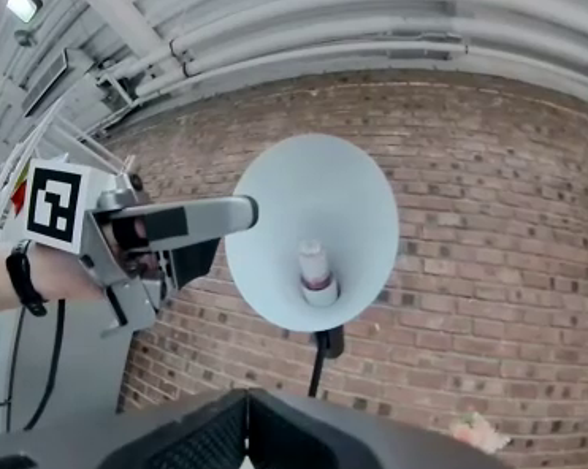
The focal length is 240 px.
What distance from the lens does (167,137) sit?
4.752 feet

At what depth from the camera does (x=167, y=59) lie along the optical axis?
120.0cm

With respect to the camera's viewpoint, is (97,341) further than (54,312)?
Yes

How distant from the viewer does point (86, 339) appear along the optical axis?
0.623 meters

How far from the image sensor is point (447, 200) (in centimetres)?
83.9

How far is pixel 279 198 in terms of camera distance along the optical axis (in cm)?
22.0

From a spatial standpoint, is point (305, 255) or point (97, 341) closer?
point (305, 255)

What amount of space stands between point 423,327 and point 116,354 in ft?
3.849

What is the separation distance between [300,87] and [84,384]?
1.768 m

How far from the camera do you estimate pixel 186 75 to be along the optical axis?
1288mm

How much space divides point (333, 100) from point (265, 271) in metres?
1.210

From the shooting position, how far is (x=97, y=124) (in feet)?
5.404

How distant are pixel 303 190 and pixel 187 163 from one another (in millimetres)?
1261

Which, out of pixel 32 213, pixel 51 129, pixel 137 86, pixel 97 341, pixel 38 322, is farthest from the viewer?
pixel 137 86

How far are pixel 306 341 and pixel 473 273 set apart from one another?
601mm

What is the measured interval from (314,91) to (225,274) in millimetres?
1071

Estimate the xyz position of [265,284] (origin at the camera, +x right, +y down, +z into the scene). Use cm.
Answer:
(-2.7, 4.7, 22.3)

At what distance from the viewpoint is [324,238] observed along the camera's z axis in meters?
0.235

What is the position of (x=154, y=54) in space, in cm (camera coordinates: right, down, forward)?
(-79.5, -114.5, 115.7)

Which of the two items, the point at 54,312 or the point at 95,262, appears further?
the point at 54,312

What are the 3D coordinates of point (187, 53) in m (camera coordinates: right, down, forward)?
(-0.597, -1.142, 1.218)

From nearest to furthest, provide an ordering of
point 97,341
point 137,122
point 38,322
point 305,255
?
point 305,255
point 38,322
point 97,341
point 137,122

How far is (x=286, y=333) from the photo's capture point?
784mm
